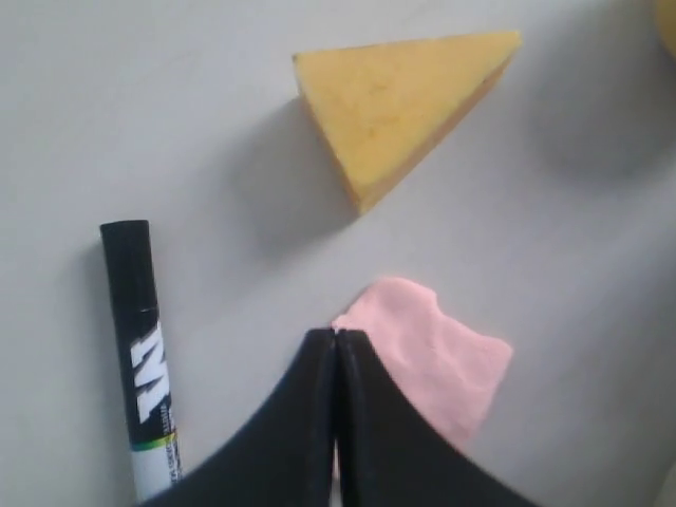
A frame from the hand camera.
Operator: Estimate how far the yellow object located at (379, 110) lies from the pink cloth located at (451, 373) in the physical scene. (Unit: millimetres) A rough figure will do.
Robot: 89
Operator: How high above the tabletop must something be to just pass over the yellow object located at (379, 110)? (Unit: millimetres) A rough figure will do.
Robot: 35
